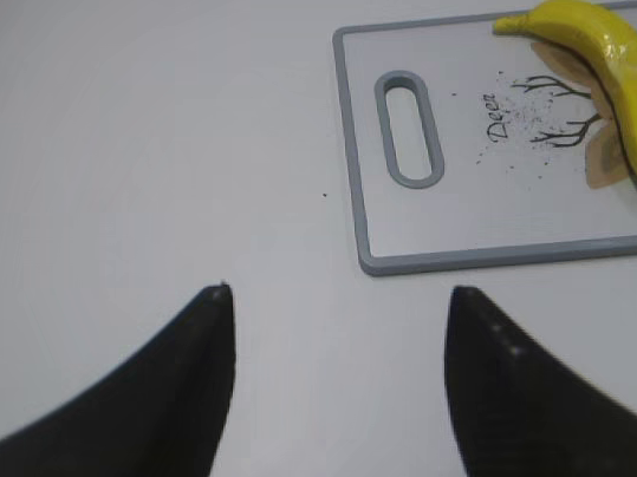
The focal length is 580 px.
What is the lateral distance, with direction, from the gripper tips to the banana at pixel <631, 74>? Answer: Roughly 20.6 centimeters right for the banana at pixel <631, 74>.
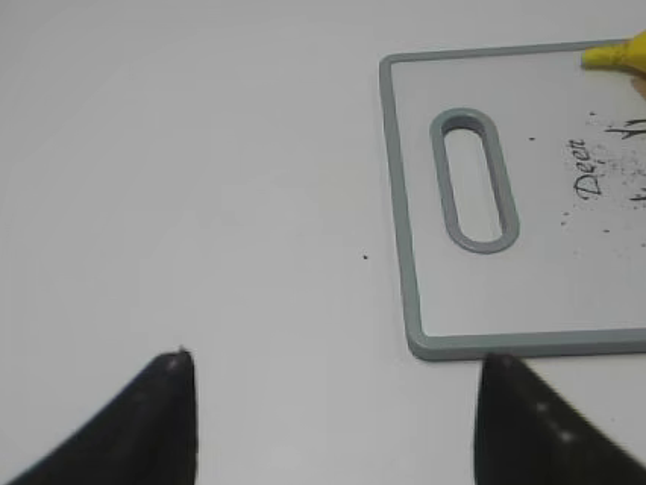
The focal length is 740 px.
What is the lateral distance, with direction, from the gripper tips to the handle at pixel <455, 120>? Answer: Roughly 7.9 centimeters right for the handle at pixel <455, 120>.
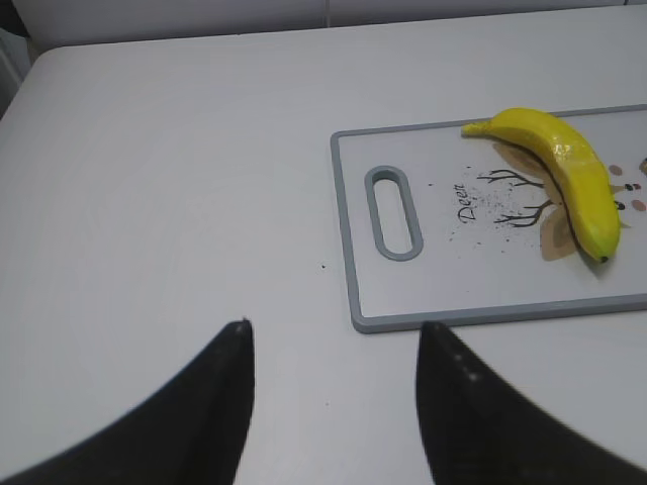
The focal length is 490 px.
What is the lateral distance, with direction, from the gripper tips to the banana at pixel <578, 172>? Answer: Roughly 20.7 centimeters right for the banana at pixel <578, 172>.
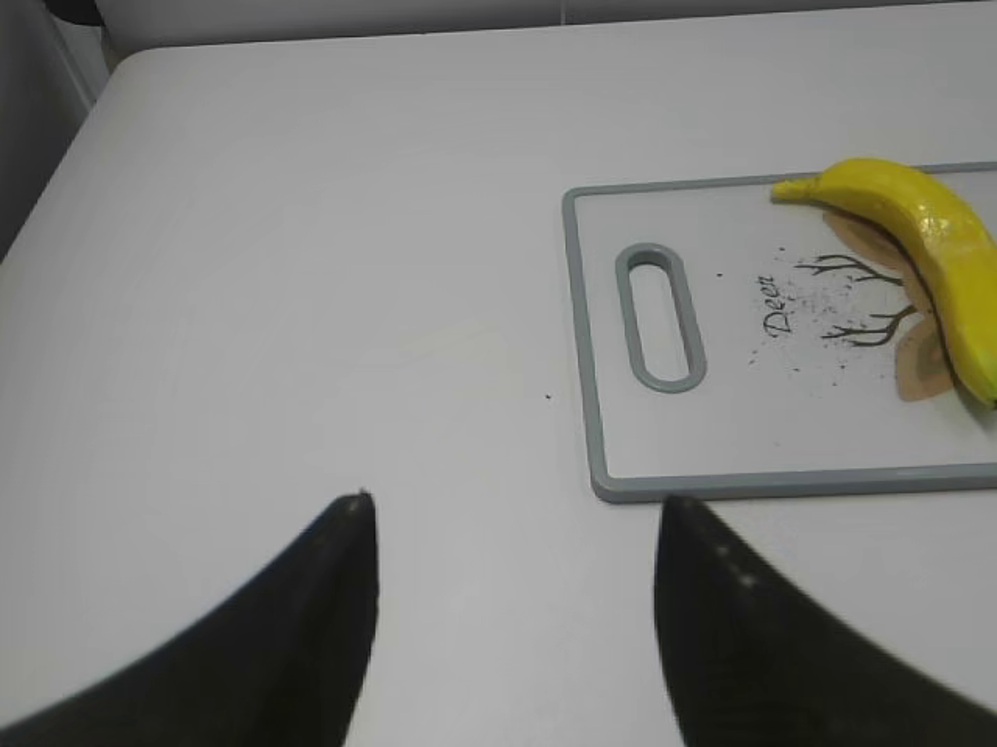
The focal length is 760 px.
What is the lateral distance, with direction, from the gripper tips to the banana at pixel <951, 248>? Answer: Roughly 23.5 centimeters right for the banana at pixel <951, 248>.
